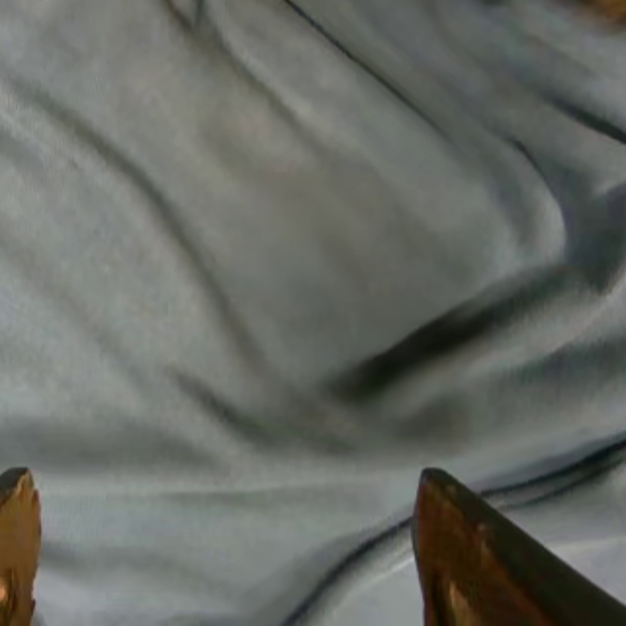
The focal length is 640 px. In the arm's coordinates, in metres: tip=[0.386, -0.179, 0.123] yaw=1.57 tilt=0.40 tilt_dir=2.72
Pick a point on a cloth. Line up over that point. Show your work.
Cloth: pixel (216, 218)
Going straight down, the gripper lands at: (164, 334)
Gap right in the picture ~ 0.018 m
Gap up in the picture ~ 0.042 m
Picture right, in the arm's axes = (cos(yaw), sin(yaw)) = (cos(1.57), sin(1.57)) = (0.001, 1.000)
Picture up, in the arm's axes = (-sin(yaw), cos(yaw)) = (-1.000, 0.001)
Move = gap right * picture right + gap up * picture up = 0.018 * (0.001, 1.000) + 0.042 * (-1.000, 0.001) = (-0.042, 0.018) m
New position = tip + move = (0.386, -0.179) + (-0.042, 0.018) = (0.344, -0.161) m
Length of the move = sqrt((-0.042)**2 + 0.018**2) = 0.046 m
Lined up to begin with (within 0.02 m)? 0.046 >= 0.02, so no
